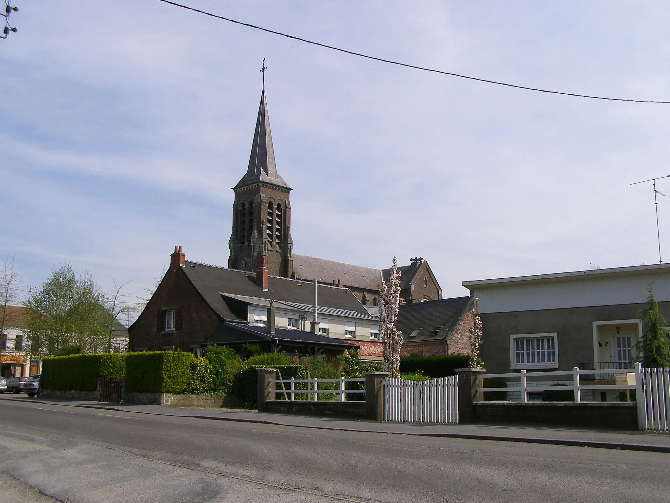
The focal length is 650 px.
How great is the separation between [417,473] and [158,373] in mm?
20090

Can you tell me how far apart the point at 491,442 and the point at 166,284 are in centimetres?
3530

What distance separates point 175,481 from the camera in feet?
27.0

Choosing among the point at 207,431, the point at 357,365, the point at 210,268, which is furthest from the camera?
the point at 210,268

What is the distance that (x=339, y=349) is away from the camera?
127ft

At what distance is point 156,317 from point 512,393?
26.6m

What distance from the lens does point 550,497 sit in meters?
6.85

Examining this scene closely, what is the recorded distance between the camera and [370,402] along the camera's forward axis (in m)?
18.4

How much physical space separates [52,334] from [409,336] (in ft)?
90.4

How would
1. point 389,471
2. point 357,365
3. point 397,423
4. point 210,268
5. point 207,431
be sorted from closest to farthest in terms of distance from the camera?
1. point 389,471
2. point 207,431
3. point 397,423
4. point 357,365
5. point 210,268

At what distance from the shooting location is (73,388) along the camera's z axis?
32.7 meters

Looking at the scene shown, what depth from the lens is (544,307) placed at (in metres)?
26.7

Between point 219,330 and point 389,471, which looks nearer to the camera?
point 389,471

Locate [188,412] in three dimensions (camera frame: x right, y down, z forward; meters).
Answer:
(-5.05, 5.53, 22.23)

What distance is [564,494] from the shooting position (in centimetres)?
697

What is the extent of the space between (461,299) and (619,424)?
39.1 metres

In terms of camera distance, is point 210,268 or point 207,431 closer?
point 207,431

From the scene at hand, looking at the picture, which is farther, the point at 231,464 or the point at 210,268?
the point at 210,268

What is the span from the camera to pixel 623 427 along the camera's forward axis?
44.9 ft

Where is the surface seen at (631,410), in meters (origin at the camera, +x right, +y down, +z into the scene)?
(6.25, 3.35, 13.62)

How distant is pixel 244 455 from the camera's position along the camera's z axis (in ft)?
33.9

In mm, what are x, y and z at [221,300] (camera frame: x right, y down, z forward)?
(-7394, 3169, 42156)

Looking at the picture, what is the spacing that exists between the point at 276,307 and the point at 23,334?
106 ft
